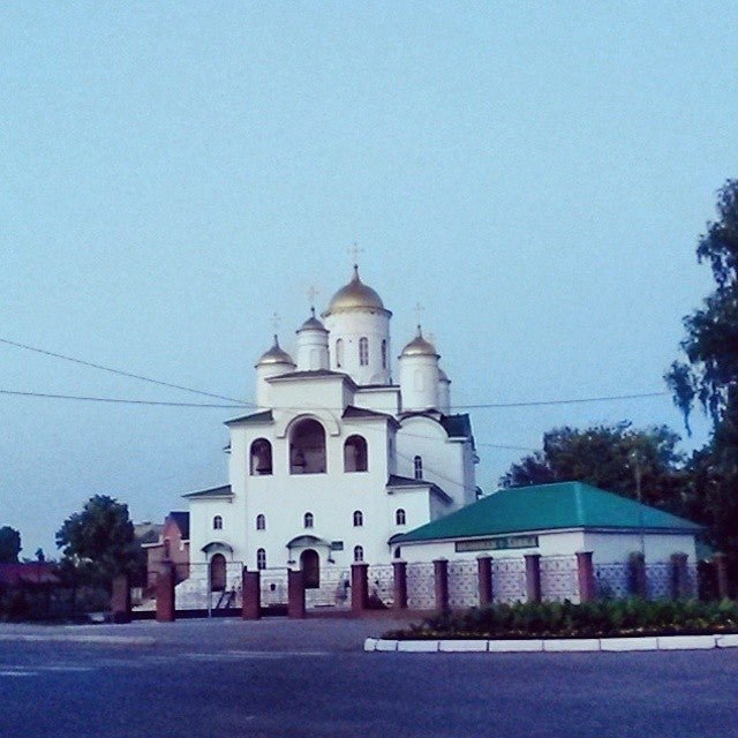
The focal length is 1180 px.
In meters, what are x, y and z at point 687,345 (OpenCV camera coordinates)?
(8.78, -0.65, 32.38)

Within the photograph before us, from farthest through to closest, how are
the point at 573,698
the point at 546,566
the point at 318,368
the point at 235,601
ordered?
the point at 318,368
the point at 235,601
the point at 546,566
the point at 573,698

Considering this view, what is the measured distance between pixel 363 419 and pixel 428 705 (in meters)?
40.4

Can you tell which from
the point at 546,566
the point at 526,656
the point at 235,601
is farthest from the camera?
the point at 235,601

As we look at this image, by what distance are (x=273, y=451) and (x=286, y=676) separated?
123ft

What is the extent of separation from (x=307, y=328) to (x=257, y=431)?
669 centimetres

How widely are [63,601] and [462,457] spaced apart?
23.1 metres

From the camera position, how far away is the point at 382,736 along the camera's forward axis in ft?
26.7

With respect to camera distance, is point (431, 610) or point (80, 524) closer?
point (431, 610)

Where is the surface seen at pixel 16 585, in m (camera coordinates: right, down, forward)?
(-12.78, 7.84, 42.62)

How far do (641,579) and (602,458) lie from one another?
74.8ft

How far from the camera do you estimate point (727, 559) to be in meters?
36.4

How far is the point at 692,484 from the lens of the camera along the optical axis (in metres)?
44.5

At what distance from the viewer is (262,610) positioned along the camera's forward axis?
38.9 metres

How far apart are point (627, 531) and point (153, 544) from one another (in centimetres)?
4674

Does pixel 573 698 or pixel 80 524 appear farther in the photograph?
pixel 80 524

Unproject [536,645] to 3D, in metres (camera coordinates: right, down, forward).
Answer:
(2.50, 4.11, 17.48)

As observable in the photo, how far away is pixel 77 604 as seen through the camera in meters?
41.6

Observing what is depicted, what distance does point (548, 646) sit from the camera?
17.4 m

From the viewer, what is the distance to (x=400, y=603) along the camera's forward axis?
114 ft

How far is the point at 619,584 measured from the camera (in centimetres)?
3375

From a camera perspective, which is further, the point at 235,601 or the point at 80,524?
the point at 80,524

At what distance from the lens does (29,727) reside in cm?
901
